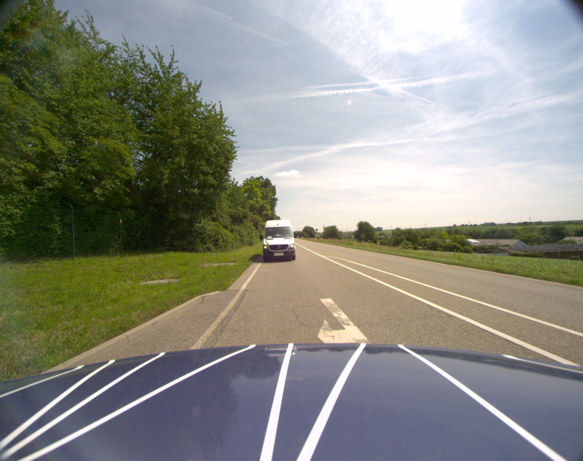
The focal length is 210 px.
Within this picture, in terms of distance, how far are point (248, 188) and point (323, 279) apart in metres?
50.0

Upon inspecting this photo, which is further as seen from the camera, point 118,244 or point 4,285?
point 118,244

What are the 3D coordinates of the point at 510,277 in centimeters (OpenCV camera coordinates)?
(800, 170, 776)

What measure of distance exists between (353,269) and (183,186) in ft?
39.1

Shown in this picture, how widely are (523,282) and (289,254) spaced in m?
9.36

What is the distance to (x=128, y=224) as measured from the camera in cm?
1461

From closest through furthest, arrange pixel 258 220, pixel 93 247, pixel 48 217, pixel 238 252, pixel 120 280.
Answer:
pixel 120 280
pixel 48 217
pixel 93 247
pixel 238 252
pixel 258 220

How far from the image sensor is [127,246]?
14.5 meters

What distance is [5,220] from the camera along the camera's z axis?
26.5 ft

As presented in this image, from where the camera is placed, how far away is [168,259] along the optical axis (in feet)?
39.1

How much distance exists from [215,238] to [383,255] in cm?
1299

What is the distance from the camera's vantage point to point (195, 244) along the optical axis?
51.8 ft

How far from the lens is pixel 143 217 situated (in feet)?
52.7

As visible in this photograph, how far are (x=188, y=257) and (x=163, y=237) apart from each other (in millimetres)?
7272

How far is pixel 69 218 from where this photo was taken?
1066 centimetres

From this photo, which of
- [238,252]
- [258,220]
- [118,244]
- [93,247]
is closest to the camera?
[93,247]

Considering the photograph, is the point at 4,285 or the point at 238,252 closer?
the point at 4,285

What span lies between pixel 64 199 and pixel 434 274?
1659 cm

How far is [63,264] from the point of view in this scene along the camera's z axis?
867cm

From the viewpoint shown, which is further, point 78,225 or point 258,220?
point 258,220

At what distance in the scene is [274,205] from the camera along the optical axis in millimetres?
70019

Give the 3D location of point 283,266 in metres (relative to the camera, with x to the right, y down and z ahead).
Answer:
(-0.42, 1.89, 11.18)

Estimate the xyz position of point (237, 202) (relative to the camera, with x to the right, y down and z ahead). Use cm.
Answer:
(-680, -353, 2680)
